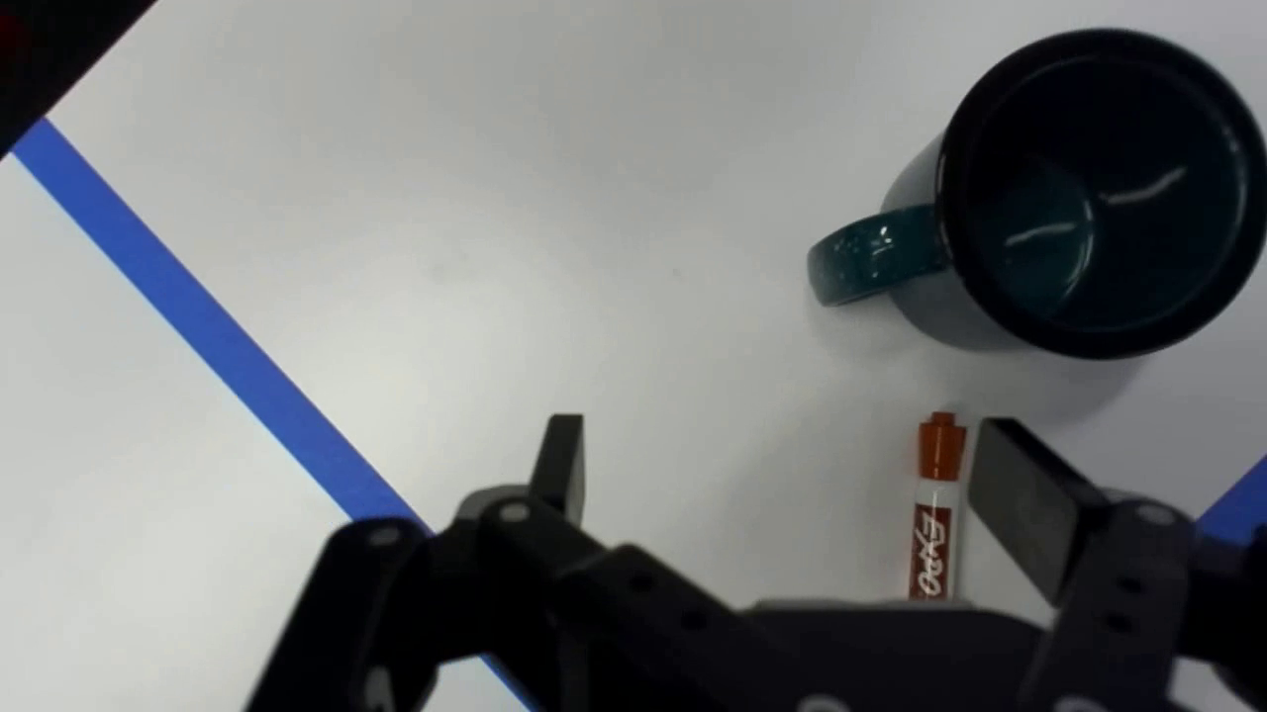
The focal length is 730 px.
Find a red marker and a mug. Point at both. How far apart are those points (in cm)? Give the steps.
Red marker: at (943, 436), depth ~ 30.8 cm
Mug: at (1071, 221), depth ~ 30.6 cm
Difference across the image ~ 10.5 cm
Depth difference = 30.8 - 30.6 = 0.2 cm
Total distance = sqrt(difference across the image**2 + depth difference**2) = sqrt(10.5**2 + 0.2**2) = 10.5 cm
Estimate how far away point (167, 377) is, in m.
0.34
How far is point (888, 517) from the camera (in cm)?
31.9
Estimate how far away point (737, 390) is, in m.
0.32
